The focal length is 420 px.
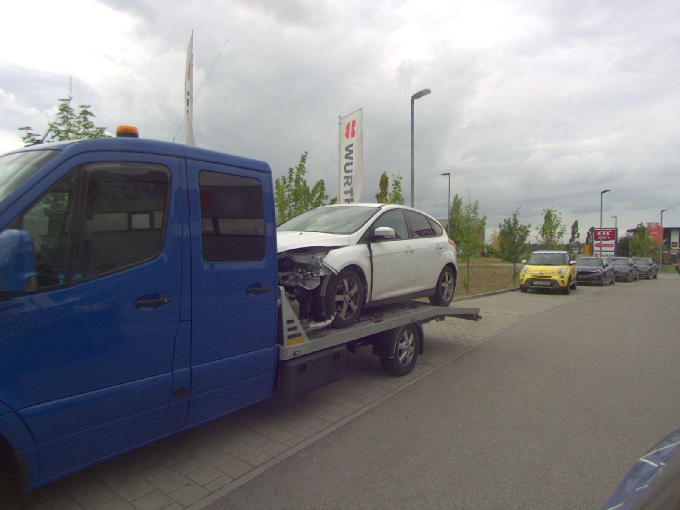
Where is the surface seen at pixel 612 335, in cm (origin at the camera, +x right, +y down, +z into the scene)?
(492, 141, 799)

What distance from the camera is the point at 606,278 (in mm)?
21336

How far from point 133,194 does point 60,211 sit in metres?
0.46

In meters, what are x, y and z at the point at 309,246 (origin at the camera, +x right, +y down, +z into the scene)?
(-0.33, -0.09, 4.45)

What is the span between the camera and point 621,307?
12115mm

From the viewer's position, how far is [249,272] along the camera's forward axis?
128 inches

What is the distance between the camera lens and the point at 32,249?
6.93 ft

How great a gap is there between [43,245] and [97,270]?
0.33m

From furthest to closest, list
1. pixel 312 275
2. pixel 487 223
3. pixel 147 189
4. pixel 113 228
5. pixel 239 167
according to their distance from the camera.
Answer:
pixel 487 223, pixel 312 275, pixel 239 167, pixel 147 189, pixel 113 228

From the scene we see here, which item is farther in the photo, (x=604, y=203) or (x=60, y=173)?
(x=604, y=203)

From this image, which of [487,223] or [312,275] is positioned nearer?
[312,275]

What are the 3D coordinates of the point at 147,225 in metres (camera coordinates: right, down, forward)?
(-1.23, -0.18, 2.62)

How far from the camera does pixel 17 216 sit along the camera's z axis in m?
2.08

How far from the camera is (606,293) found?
16120 millimetres

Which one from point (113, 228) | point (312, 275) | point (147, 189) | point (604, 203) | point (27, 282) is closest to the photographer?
point (27, 282)

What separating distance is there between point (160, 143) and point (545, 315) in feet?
33.5

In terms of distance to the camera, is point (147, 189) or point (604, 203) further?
point (604, 203)

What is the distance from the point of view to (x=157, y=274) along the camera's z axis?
2633 mm

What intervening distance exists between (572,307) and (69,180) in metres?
12.5

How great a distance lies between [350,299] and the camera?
4523 millimetres

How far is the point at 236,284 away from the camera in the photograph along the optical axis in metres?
3.16

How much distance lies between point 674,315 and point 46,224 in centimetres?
1279

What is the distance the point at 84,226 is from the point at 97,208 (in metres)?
0.15
